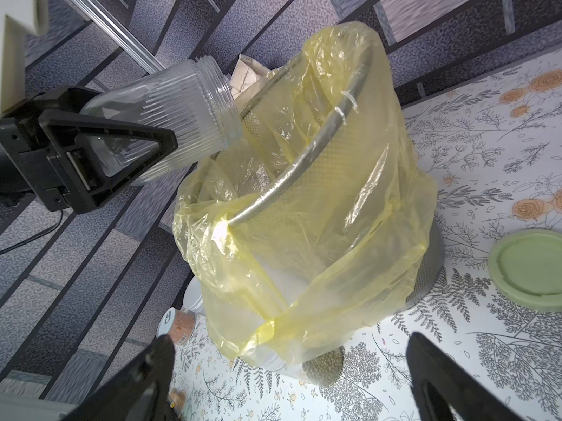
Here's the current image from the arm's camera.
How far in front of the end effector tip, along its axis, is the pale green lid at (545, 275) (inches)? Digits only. 5.0
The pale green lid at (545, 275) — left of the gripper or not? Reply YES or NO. NO.
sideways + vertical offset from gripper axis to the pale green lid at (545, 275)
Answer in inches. right 10.3, down 2.9
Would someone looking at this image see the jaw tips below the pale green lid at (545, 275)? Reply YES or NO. YES.
